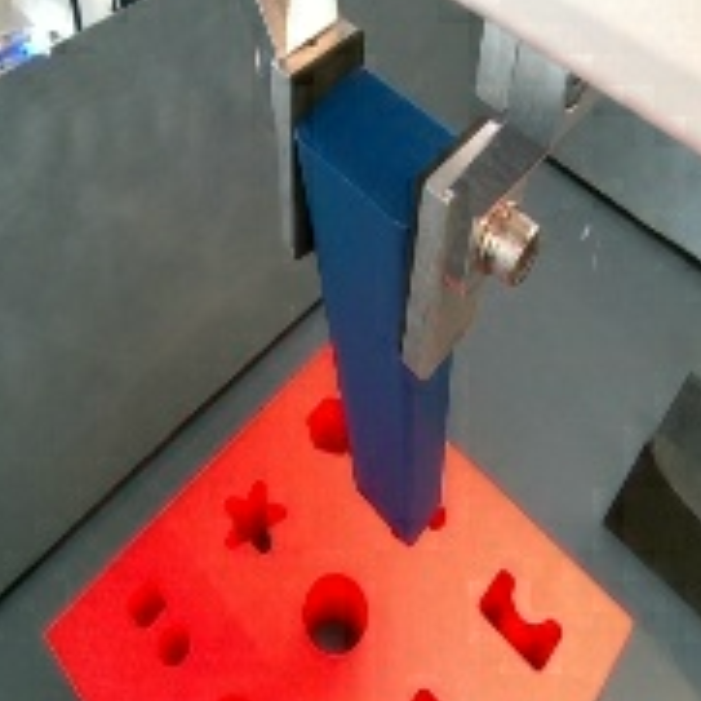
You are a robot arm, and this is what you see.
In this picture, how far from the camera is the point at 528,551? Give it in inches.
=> 13.7 inches.
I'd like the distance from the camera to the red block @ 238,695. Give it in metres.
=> 0.303 metres.
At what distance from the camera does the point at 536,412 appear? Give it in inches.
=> 18.1 inches.
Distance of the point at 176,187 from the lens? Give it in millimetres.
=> 432 millimetres.
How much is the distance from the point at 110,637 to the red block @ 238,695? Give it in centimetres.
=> 7.4 centimetres.
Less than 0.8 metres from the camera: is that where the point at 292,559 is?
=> Yes.
